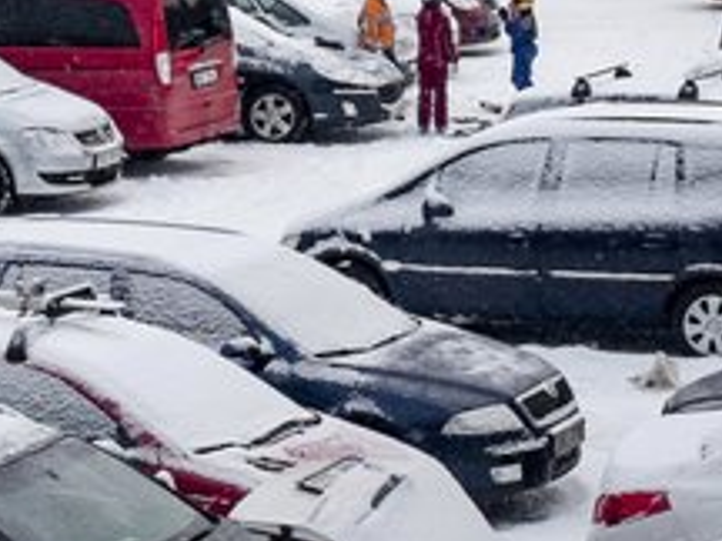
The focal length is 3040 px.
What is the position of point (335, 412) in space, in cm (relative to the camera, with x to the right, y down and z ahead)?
(-11, 65, 1401)

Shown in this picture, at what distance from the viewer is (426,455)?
43.0 feet

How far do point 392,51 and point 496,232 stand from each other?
32.7ft

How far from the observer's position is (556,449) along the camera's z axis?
1429 cm

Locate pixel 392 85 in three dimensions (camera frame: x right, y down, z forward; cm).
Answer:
(27, -158, 2604)

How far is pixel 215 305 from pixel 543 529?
1.85m

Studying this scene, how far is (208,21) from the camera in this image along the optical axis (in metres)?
24.5

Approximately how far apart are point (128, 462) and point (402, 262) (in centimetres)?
587

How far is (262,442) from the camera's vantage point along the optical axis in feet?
40.7

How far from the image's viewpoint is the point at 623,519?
11583 millimetres

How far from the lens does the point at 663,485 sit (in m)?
11.5

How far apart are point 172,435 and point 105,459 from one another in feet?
3.78

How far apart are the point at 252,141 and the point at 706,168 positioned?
31.4ft

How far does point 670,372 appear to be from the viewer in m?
16.6

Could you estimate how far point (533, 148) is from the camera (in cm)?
1732

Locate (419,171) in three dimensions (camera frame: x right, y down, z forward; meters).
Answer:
(0.34, -0.57, 17.55)

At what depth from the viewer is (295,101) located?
25.9 meters

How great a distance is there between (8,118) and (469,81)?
850 cm
